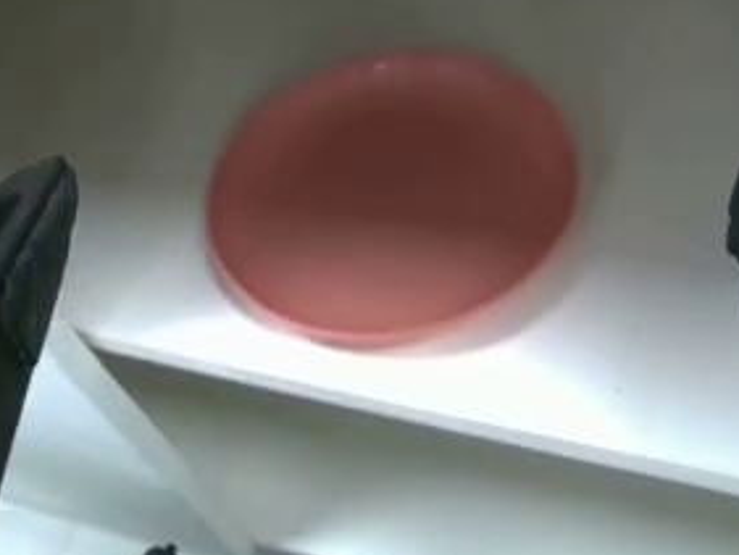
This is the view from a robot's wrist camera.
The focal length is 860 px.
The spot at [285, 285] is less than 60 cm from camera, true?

Yes

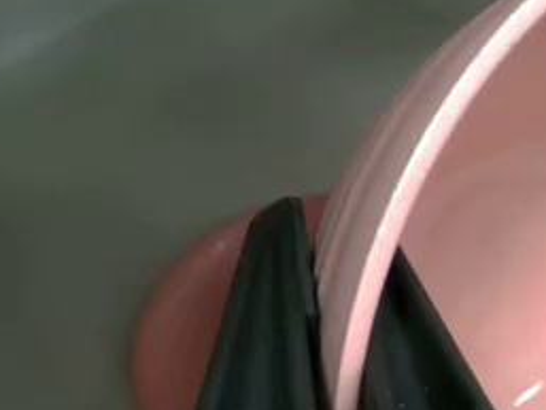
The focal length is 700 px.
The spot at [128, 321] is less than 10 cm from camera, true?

No

